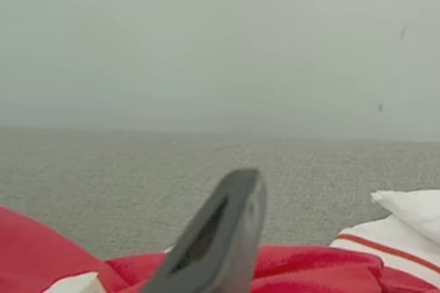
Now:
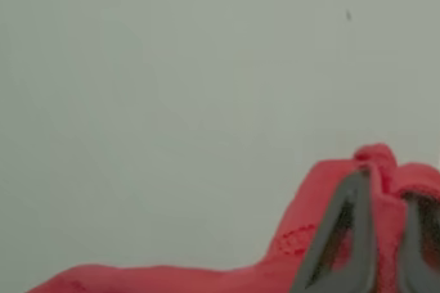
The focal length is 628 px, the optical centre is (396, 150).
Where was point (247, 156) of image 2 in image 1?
out of view
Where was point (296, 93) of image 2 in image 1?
out of view
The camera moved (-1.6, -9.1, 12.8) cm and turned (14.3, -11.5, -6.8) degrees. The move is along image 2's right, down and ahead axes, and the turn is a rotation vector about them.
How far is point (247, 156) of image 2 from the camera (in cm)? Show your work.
In image 1: out of view, so can't triangulate
Depth by eye ≈ 61.3 cm
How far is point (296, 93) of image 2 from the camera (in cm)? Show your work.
In image 1: out of view, so can't triangulate
Depth by eye ≈ 58.2 cm
